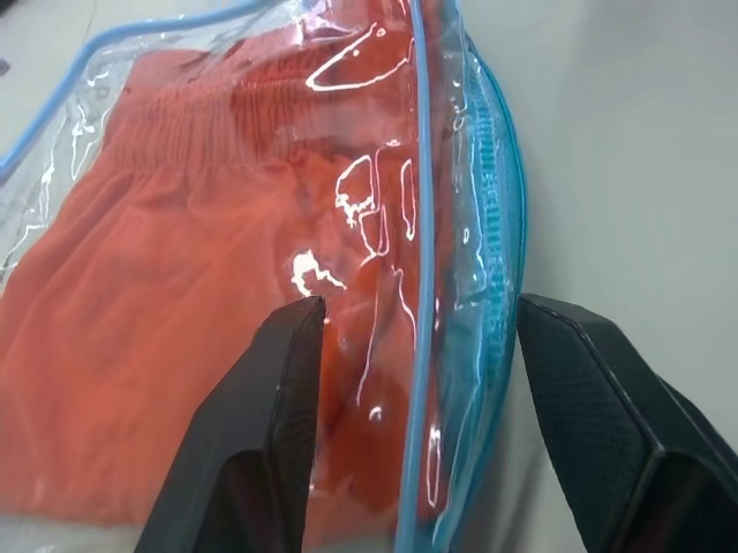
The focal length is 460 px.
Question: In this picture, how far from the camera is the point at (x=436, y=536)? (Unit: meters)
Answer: 0.084

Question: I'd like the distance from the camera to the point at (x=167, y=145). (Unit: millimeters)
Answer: 151

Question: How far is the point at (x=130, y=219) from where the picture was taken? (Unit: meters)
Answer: 0.144

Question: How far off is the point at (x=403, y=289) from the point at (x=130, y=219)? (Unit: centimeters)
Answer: 9.4

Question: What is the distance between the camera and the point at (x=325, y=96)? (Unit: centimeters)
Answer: 13.9

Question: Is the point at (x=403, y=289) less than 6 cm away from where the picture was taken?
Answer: nope

